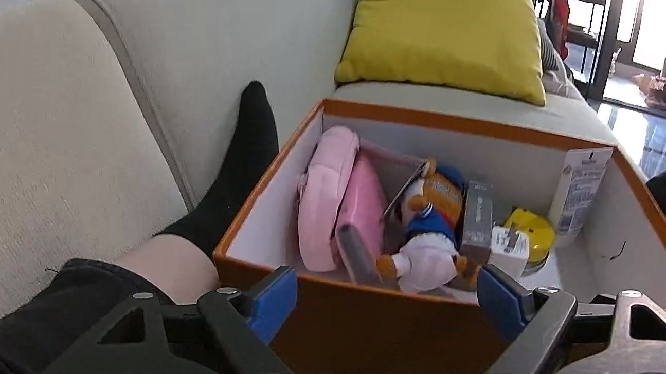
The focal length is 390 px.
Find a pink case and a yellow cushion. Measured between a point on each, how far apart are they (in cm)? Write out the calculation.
Pink case: pixel (323, 187), depth ≈ 28.6 cm
Yellow cushion: pixel (431, 22), depth ≈ 78.3 cm
Difference in the image plane ≈ 37.6 cm
Depth difference = 78.3 − 28.6 = 49.7 cm
Distance = √(difference in the image plane² + depth difference²) = √(37.6² + 49.7²) = 62.3 cm
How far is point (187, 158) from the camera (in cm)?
35.7
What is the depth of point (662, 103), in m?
2.563
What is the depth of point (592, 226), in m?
0.356
